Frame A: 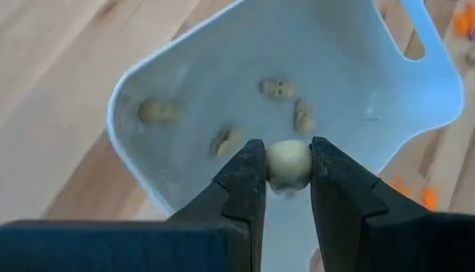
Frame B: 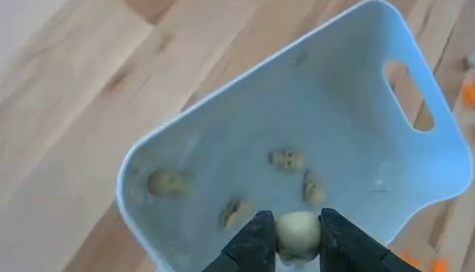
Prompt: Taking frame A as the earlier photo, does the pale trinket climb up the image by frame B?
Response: no

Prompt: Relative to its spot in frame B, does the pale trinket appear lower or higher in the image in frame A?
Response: higher

